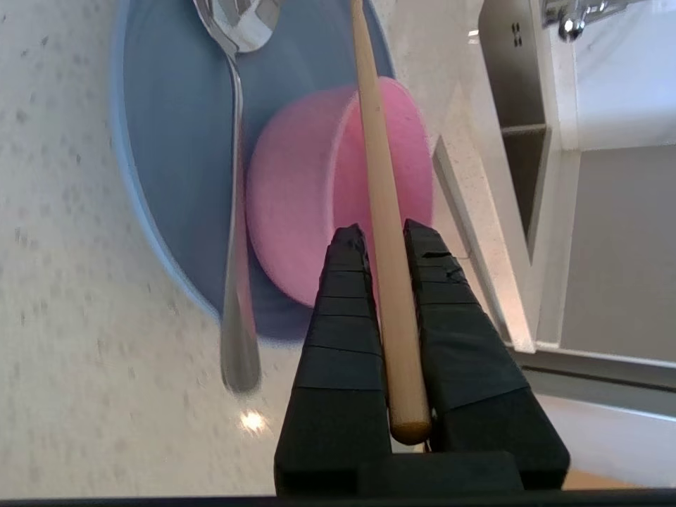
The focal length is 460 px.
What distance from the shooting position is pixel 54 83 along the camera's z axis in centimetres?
14.5

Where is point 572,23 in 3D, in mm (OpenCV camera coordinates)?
(413, -404, 801)

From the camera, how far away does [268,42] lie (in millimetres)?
215

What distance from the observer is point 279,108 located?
0.732 ft

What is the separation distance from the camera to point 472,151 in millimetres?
528

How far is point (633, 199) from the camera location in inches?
38.08

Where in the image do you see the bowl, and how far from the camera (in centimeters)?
(307, 190), 17.5 centimeters

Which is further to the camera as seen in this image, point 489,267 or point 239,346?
point 489,267

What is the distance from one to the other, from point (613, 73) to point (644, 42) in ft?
0.249

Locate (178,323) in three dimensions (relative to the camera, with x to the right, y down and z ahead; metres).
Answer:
(-0.065, 0.029, 0.188)

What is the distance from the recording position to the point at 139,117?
156 mm

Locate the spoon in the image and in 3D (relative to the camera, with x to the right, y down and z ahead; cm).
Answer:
(236, 177), at (-4.3, -3.2, 19.4)

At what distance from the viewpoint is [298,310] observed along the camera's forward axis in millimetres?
217

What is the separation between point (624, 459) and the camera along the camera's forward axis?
921mm

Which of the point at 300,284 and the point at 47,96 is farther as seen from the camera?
the point at 300,284

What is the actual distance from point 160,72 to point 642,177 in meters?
1.097

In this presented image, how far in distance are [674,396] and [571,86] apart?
0.626m

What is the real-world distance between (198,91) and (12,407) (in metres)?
0.128

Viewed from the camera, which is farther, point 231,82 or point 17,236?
point 231,82
